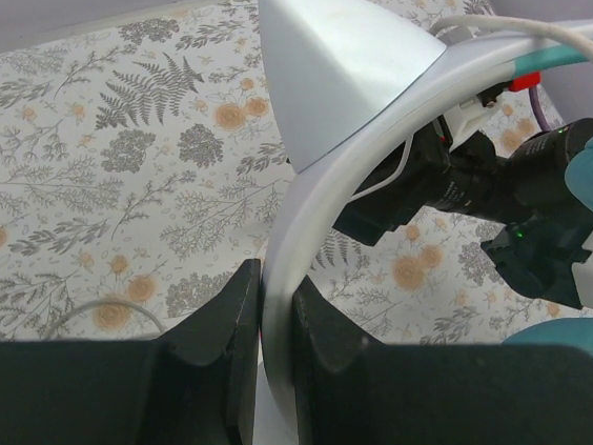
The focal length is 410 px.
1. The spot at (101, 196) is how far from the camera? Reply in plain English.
48.7 centimetres, roughly.
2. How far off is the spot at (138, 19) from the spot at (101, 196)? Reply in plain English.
It's about 26.6 centimetres.
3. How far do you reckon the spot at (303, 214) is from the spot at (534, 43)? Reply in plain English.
Around 6.5 centimetres, point to point.
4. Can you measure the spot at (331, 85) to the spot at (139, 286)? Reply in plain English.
It's about 42.9 centimetres.
